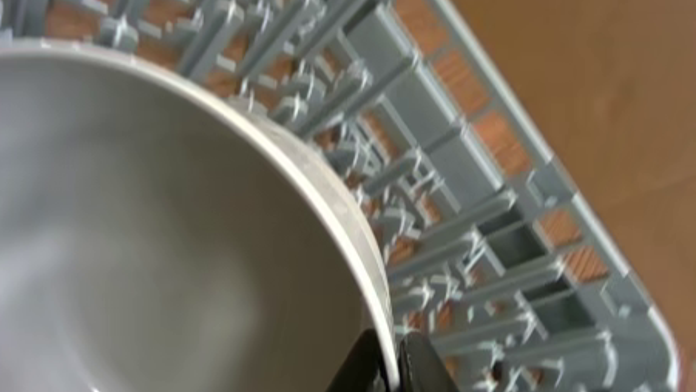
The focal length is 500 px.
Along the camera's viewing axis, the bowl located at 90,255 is 12.7 cm out.
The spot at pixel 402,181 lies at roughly 34.7 cm from the camera.
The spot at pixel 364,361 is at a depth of 8.0 cm.
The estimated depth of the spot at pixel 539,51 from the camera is 49.2 cm.
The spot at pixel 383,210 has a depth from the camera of 33.5 cm.
